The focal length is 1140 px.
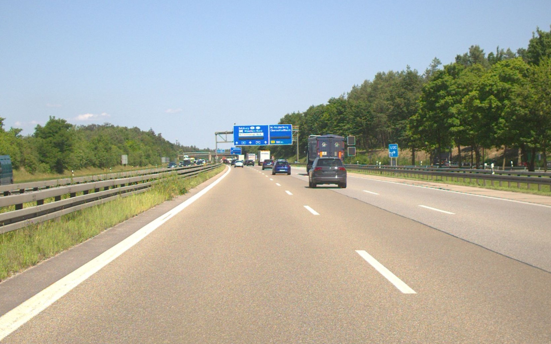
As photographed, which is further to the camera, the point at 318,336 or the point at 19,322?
the point at 19,322

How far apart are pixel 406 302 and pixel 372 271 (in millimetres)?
3124

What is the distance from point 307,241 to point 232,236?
1991 mm

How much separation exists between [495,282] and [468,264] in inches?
87.3

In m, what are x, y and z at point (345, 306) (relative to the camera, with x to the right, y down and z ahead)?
(0.71, 1.36, 11.60)

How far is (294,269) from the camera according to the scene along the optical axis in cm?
1530

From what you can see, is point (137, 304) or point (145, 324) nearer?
point (145, 324)

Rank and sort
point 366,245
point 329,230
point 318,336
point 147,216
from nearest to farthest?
point 318,336 → point 366,245 → point 329,230 → point 147,216

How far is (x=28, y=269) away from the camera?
15.0 metres

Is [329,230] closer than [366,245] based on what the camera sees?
No

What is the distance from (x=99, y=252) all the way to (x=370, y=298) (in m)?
6.80

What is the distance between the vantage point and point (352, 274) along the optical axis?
14547 millimetres

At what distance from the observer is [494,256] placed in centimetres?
1765

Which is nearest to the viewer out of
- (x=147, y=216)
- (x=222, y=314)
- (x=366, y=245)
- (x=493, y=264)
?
(x=222, y=314)

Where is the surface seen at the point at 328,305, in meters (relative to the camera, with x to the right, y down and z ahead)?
(0.53, 1.35, 11.58)

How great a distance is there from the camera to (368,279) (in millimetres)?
14069

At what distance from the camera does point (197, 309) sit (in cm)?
1120

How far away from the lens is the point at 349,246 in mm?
19037

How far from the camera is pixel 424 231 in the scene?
23.2 metres

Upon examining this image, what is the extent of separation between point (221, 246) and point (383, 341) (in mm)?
9667

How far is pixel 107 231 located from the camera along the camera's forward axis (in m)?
22.4

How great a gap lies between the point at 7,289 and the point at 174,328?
3.62m

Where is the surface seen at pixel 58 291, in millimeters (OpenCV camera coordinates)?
(-2416, 1323, 12676)
